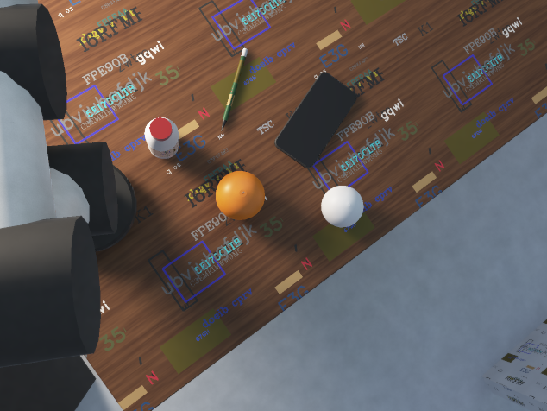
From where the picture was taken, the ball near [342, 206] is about 0.733 meters away.
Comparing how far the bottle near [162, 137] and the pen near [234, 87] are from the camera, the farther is the pen.
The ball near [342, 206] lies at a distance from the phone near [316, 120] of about 0.160 meters.
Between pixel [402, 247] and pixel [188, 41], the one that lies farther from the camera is pixel [402, 247].
